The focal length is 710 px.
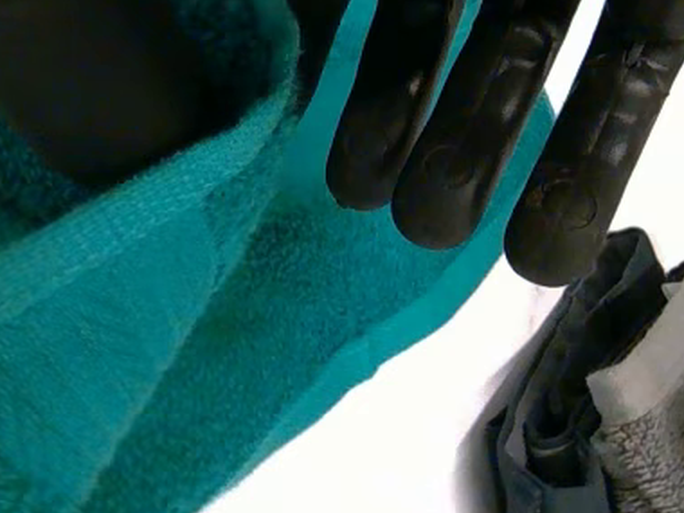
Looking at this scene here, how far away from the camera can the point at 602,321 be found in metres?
0.322

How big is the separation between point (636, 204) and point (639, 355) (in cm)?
23.2

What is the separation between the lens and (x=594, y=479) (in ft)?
0.784

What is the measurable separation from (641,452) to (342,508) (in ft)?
0.330

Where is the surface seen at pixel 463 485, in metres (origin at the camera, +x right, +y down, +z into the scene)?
(0.046, 0.087, 0.271)

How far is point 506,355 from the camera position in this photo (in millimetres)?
309

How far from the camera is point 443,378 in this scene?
0.272 metres

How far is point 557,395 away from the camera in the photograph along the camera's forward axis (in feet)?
0.940

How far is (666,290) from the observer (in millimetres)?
331

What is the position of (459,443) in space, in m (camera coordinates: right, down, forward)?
(0.045, 0.072, 0.274)

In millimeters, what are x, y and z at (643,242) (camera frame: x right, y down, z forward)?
(152, -7, 358)

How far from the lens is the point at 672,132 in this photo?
0.535m

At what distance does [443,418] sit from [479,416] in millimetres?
25

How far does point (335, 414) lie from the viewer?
8.89 inches

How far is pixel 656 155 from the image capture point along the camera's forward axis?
0.497 meters

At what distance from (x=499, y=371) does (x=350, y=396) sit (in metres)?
0.095
